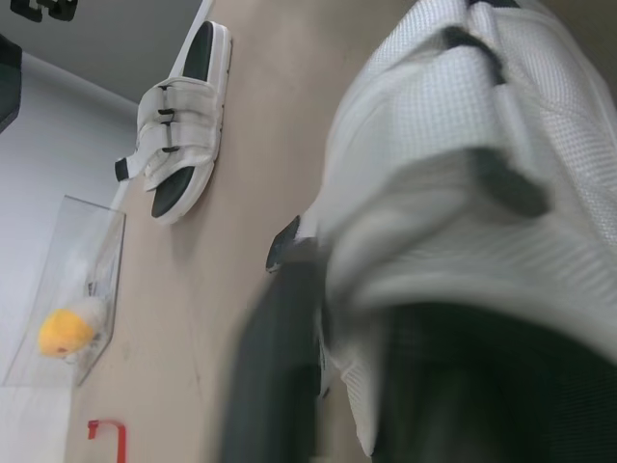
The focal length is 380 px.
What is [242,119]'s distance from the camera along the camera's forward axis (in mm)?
345

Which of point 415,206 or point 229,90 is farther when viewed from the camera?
point 229,90

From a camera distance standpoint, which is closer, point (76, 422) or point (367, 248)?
point (367, 248)

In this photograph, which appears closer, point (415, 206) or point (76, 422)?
point (415, 206)

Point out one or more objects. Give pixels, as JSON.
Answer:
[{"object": "clear box", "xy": [67, 290]}]

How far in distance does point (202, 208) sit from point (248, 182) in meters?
0.09

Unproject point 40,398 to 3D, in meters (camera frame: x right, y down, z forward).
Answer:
(-0.383, 0.245, 0.535)

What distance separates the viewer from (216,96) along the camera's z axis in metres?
0.39

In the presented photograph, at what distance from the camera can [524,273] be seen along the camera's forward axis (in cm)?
5.7

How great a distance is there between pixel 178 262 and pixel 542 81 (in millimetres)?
346

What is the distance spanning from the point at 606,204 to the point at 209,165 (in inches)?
12.78

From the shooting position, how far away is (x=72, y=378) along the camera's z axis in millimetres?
558

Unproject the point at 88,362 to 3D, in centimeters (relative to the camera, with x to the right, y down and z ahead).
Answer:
(-28.9, 17.7, 49.3)

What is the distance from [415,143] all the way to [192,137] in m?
0.32

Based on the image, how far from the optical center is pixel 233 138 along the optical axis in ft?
1.14

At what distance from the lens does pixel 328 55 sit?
256 millimetres

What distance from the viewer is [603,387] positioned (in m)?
0.06

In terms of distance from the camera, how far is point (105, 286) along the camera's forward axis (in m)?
0.54
